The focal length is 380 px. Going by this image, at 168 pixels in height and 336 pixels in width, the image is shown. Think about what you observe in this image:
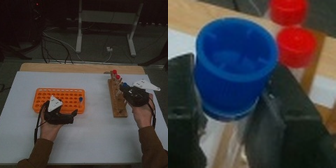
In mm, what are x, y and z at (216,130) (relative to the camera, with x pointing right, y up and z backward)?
(-9, -11, -88)

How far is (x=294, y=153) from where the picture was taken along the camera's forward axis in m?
0.079

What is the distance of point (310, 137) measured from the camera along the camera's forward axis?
0.256 feet

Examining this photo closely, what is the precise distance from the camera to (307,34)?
20.2 centimetres

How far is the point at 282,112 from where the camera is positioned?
79 millimetres

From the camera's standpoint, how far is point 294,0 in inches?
8.82

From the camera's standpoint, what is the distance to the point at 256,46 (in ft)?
0.243

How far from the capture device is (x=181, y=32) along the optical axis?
40.4cm

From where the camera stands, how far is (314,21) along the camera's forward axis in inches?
62.86

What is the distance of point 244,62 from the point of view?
75 millimetres
